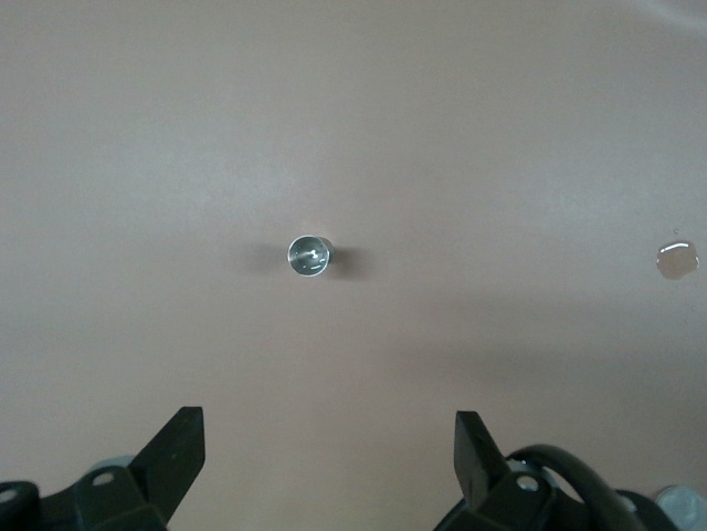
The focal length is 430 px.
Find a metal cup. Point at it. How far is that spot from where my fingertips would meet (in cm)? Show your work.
Where the fingertips would meet: pixel (330, 432), depth ~ 16.4 cm
Metal cup: pixel (310, 257), depth ~ 56.1 cm
Forward = object depth - fingertip depth = 56.1 - 16.4 = 39.7 cm
Right of the fingertips ~ -5.0 cm
Down from the fingertips ~ -7.9 cm
Straight-line distance = sqrt(forward**2 + right**2 + down**2) = sqrt(39.7**2 + (-5.0)**2 + (-7.9)**2) = 40.8 cm
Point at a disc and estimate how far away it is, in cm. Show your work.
Position in the image: (676, 259)
Opposite edges: (669, 242), (685, 276)
Apparent span = sqrt((685 - 669)**2 + (276 - 242)**2) = 38 px
True span ~ 5.5 cm
Depth = focal length * true span / apparent span = 430 * 5.5 / 38 = 62.2 cm
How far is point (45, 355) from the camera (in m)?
0.628
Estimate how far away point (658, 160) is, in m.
0.595
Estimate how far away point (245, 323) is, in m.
0.621
